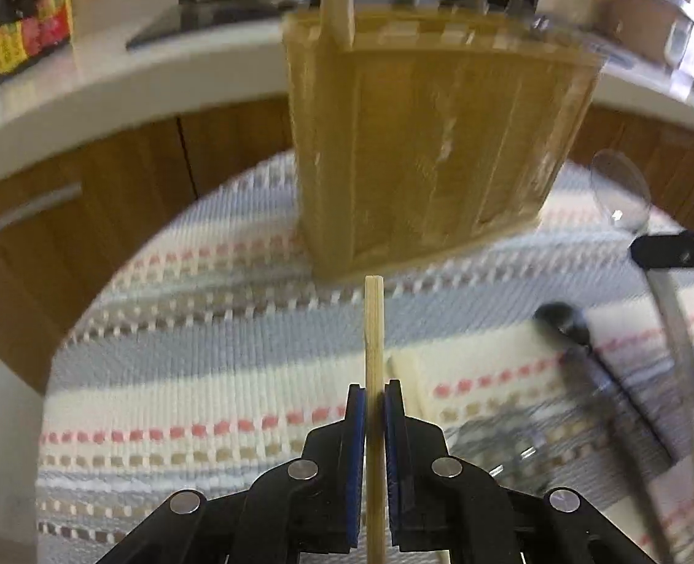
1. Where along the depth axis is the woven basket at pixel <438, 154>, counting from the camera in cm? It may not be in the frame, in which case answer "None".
It's roughly 17.5 cm from the lens.
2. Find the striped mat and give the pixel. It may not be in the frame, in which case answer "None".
<205, 387>
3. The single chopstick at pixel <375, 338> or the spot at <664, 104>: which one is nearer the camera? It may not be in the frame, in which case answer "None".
The nearer one is the single chopstick at pixel <375, 338>.
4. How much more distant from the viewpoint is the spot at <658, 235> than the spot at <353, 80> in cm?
2.0 cm farther.
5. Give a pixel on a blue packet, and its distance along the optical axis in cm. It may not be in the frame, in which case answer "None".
None
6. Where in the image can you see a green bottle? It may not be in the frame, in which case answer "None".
None
